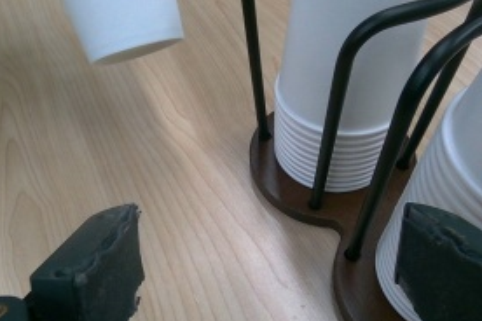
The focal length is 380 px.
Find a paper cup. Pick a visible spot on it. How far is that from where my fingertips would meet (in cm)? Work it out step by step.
Where the fingertips would meet: pixel (268, 229), depth ≈ 11.2 cm
Paper cup: pixel (126, 28), depth ≈ 18.3 cm
Forward = object depth − fingertip depth = 18.3 − 11.2 = 7.1 cm
Right of the fingertips ≈ -6.3 cm
Down from the fingertips ≈ -9.3 cm
Distance = √(forward² + right² + down²) = √(7.1² + (-6.3)² + (-9.3)²) = 13.3 cm
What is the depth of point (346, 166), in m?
0.210
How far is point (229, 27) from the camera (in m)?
0.364
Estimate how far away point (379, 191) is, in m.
0.158
